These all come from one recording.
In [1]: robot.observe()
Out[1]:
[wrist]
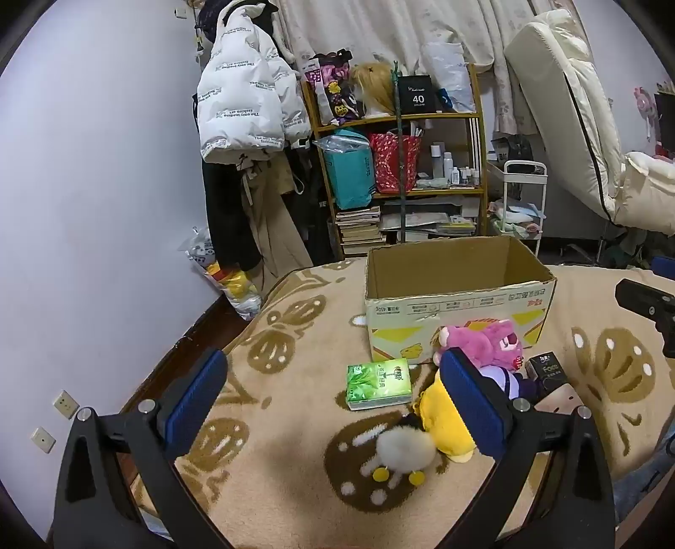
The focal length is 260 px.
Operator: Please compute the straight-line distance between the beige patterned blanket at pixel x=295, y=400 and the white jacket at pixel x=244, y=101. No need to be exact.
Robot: Best guess: 0.81 meters.
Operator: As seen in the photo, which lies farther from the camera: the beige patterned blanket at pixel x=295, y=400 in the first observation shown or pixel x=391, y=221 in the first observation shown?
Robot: Pixel x=391, y=221 in the first observation shown, it's more distant.
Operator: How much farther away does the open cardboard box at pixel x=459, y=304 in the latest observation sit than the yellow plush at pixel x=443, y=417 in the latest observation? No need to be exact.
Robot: Estimated 0.06 meters.
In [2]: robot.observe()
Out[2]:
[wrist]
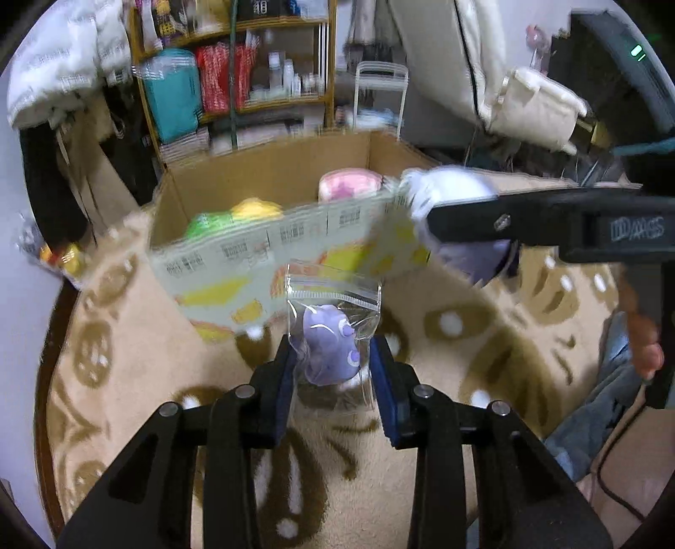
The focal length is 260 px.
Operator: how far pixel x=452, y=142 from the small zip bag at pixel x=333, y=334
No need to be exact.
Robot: Approximately 1.68 meters.
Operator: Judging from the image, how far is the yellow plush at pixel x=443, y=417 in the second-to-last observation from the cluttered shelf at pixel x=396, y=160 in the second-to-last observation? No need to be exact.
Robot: approx 0.95 meters
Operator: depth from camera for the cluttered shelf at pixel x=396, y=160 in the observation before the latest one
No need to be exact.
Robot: Around 0.94 meters.
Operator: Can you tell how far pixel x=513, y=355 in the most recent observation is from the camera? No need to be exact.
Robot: It's roughly 0.23 meters from the lens.
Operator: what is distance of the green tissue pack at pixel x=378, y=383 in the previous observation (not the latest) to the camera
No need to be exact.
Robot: The green tissue pack at pixel x=378, y=383 in the previous observation (not the latest) sits about 0.27 meters away.
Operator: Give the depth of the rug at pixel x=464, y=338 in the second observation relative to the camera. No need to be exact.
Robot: 0.24 meters from the camera.
